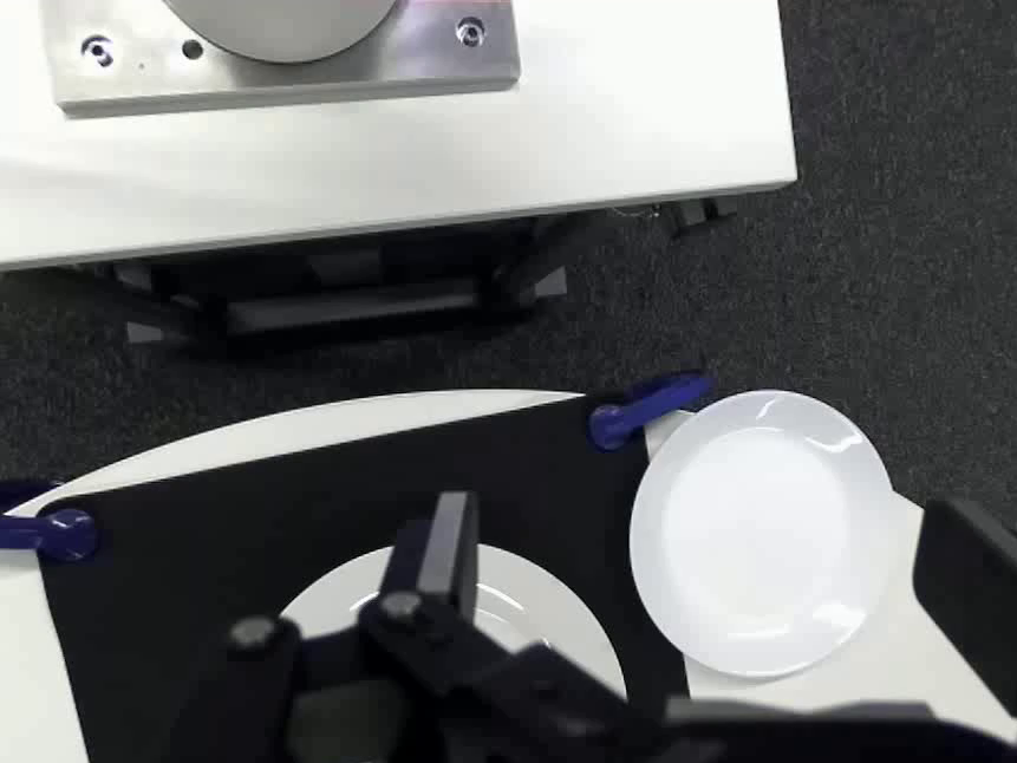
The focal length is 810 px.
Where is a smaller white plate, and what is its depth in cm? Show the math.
Pixel: (761, 512)
Endpoints: (752, 676), (768, 391)
Apparent size = √((768 - 752)² + (676 - 391)²) = 285 px
True size ≈ 18.9 cm
Distance = focal length × true size / apparent size = 810 × 18.9 / 285 = 53.7 cm
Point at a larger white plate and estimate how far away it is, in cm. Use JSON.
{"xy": [529, 610], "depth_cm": 50.4}
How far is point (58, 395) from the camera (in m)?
1.14
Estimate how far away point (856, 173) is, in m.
1.36
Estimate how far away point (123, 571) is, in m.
0.48
